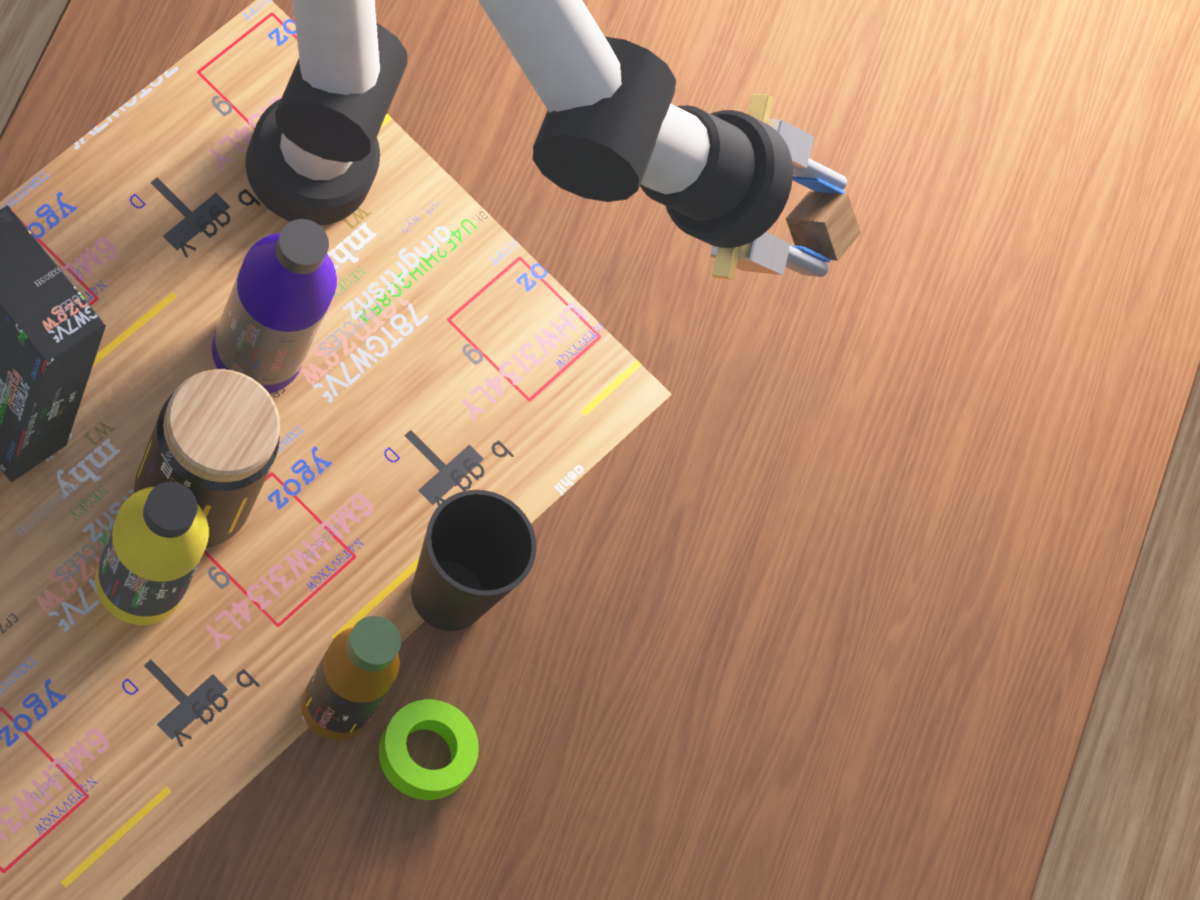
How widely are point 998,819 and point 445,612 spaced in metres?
0.380

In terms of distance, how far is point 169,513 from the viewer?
7.201 ft

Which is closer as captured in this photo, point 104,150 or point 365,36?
point 365,36

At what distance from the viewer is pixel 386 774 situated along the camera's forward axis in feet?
7.549

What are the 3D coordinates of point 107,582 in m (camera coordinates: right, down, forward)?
(-0.295, 0.079, 2.271)

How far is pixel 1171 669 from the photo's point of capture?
342.6 cm

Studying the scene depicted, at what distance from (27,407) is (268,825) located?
0.951ft

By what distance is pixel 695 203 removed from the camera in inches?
85.51

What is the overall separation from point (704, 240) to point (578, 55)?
0.181 metres

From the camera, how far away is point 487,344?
7.979 feet

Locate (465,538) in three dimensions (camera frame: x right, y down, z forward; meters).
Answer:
(-0.083, 0.055, 2.337)

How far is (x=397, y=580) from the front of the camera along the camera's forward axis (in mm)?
2354

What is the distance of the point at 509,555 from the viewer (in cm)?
231.8

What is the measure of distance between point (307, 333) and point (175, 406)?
0.115 meters

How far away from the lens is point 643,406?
244.3 cm

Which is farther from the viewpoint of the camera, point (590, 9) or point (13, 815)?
point (590, 9)

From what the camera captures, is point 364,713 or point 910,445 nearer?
point 364,713
